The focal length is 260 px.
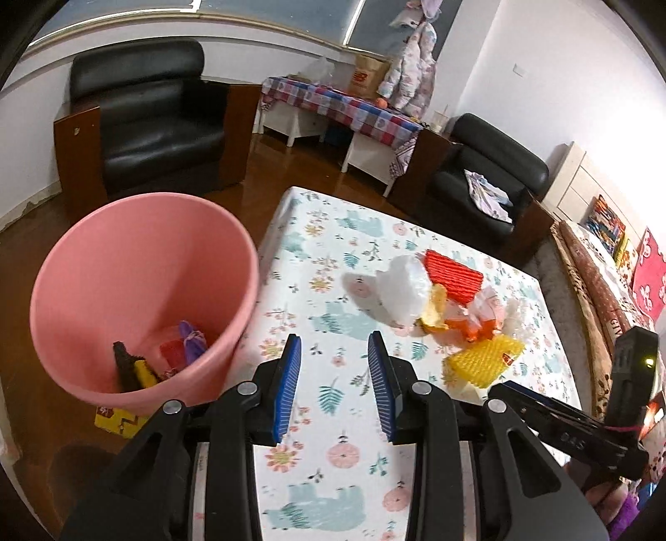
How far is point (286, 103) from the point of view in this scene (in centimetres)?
163.3

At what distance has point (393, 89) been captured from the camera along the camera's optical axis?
4.623 ft

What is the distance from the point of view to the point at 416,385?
0.252 feet

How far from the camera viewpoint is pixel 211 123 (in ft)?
2.98

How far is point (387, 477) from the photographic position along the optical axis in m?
0.14

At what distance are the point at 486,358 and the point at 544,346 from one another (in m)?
0.22

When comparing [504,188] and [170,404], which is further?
[504,188]

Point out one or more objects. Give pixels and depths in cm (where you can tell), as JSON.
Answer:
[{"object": "floral cloth", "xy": [333, 454], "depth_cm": 15.0}, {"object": "checked cloth", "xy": [341, 108], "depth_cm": 141.7}, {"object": "yellow box", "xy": [115, 418]}, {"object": "pink bin", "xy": [137, 300], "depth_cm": 27.3}]

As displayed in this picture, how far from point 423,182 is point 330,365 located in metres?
1.40

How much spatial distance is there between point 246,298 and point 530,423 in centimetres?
23.7

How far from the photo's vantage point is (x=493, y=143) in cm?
138.7

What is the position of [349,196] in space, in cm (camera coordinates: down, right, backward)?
(-47.0, 9.0, -149.2)

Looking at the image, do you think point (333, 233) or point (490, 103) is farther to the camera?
point (490, 103)

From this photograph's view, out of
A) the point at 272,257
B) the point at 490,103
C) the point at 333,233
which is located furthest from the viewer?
the point at 490,103

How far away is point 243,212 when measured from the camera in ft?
3.59

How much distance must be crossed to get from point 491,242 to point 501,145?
32.63 inches

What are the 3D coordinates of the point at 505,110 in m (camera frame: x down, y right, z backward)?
(-1.238, 1.297, -1.307)

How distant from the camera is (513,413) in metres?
0.06
